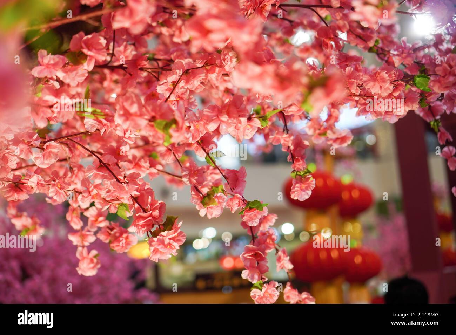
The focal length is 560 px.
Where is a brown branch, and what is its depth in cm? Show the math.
Location: (73, 18)
Endpoints: (22, 30), (122, 7)
Apparent span = sqrt((122 - 22)^2 + (30 - 7)^2) = 103 px
True span: about 14.0 cm
Depth = focal length * true span / apparent span = 560 * 14.0 / 103 = 76.1 cm
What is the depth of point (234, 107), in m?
0.89
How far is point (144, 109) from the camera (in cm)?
76.7
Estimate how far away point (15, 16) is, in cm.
61.3
